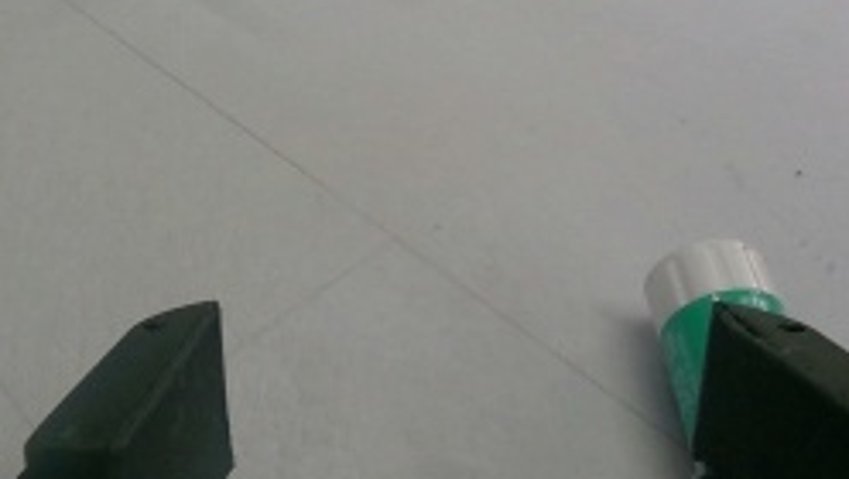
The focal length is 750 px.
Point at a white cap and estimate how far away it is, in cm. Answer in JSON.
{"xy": [713, 268], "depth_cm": 15.3}
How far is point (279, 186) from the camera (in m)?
0.202
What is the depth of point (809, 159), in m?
0.213
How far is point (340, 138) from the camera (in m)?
0.215
